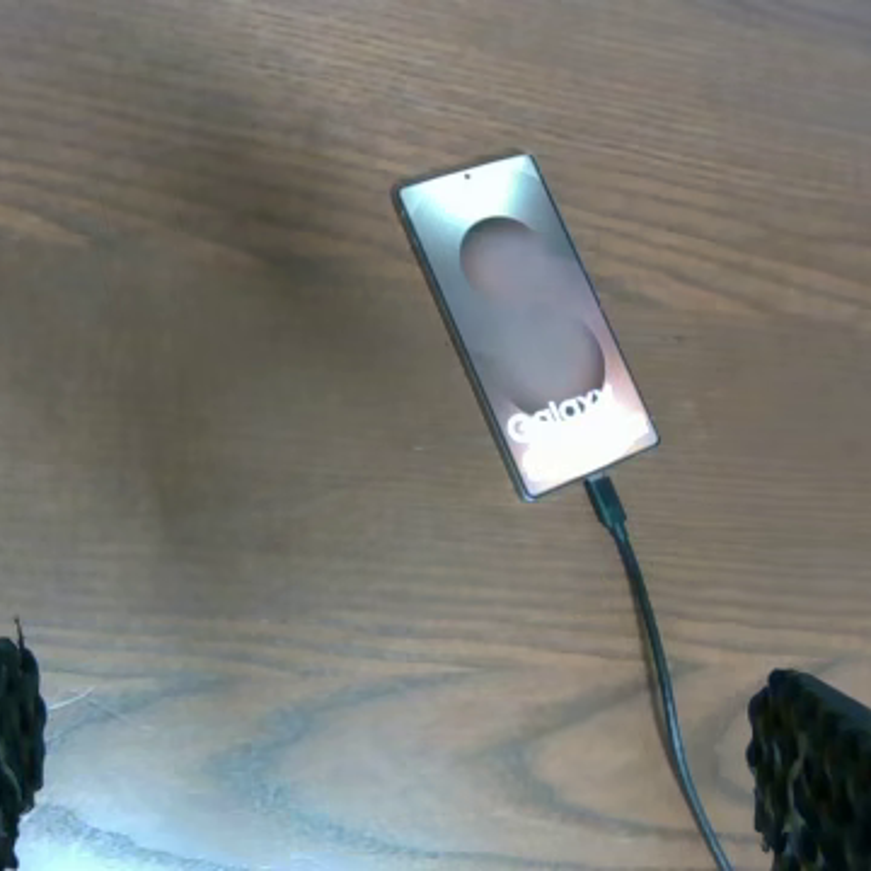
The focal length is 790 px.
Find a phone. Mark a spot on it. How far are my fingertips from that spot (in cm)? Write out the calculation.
Where the fingertips would meet: at (406, 714), depth ≈ 9.5 cm
Phone: at (564, 410), depth ≈ 37.4 cm
Forward = object depth - fingertip depth = 37.4 - 9.5 = 27.9 cm
Right of the fingertips ≈ 7.2 cm
Down from the fingertips ≈ -4.6 cm
Distance = √(forward² + right² + down²) = √(27.9² + 7.2² + (-4.6)²) = 29.2 cm
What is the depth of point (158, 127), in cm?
35.6
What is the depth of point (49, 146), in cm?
34.1
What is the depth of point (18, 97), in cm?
34.2
